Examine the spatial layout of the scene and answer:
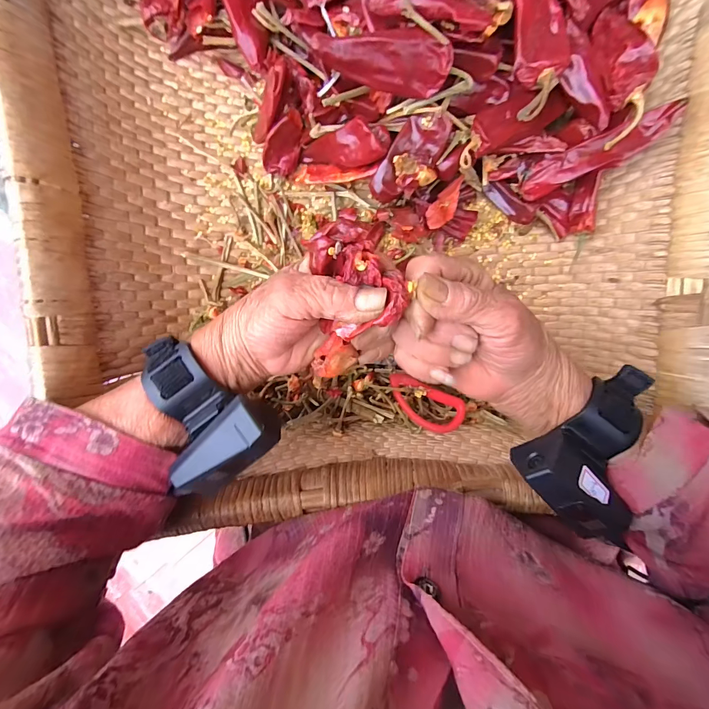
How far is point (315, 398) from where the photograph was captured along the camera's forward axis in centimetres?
32.1

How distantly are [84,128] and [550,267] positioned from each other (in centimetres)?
40.4

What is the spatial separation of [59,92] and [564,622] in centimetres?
45.8

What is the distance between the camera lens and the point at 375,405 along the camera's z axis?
0.336 m

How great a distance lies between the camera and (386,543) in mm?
212

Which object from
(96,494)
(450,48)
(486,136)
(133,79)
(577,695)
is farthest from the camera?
(133,79)

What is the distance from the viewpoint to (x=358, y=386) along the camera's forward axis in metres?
0.324

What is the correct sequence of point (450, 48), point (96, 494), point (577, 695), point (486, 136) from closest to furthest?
point (577, 695) < point (96, 494) < point (450, 48) < point (486, 136)

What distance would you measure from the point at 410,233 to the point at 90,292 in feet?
0.879

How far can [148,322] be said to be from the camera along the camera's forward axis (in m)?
0.306

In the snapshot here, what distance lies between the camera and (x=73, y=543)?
0.192 meters

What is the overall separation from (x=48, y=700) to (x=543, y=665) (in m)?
0.208

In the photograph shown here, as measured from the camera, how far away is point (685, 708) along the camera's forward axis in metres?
0.150

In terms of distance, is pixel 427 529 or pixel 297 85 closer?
pixel 427 529

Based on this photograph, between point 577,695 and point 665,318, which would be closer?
point 577,695

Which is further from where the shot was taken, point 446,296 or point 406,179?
point 406,179

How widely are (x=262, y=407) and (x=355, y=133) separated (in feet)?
0.723

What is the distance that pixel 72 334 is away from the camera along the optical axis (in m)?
0.253

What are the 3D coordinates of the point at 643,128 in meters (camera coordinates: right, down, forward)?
(0.211, -0.165, 0.258)

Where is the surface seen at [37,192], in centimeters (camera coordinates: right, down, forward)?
(-20.9, -10.7, 23.3)

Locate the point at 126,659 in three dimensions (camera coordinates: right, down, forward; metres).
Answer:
(-0.105, 0.141, 0.163)

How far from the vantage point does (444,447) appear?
0.313m

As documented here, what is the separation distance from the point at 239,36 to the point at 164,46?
8.2 cm
